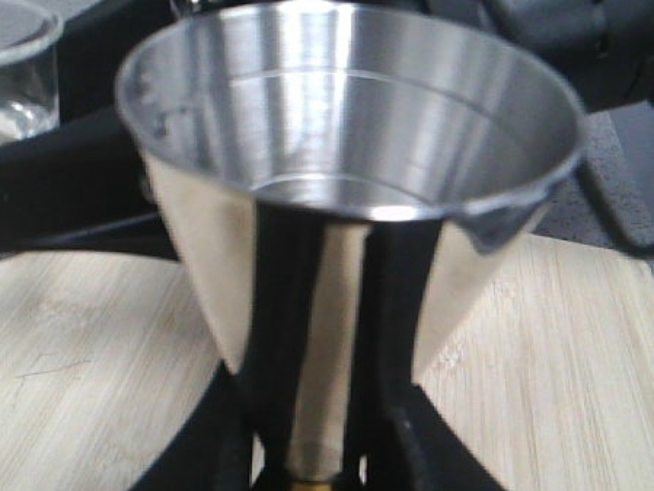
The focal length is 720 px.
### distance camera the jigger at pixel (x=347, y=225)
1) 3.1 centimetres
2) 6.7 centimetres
2)

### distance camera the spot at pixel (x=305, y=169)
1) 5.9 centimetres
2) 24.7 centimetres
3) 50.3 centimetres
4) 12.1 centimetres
4)

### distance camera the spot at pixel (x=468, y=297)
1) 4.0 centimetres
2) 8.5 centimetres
2)

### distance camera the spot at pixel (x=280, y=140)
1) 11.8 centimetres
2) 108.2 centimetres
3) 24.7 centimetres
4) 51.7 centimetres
1)

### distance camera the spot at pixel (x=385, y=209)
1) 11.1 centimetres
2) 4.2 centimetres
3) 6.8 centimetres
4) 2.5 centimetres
3)

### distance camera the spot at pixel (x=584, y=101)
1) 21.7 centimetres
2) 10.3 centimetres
1)

